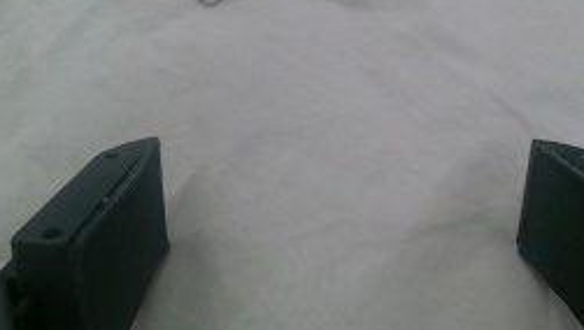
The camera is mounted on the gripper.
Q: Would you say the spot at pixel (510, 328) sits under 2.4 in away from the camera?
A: no
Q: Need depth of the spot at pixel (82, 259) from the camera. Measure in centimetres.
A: 6.5 cm
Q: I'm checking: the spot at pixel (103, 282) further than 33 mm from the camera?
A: yes
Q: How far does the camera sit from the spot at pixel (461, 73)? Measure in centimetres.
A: 11.8 cm
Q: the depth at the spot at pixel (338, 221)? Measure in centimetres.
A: 10.3 cm
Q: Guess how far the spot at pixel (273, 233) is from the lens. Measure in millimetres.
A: 103 mm
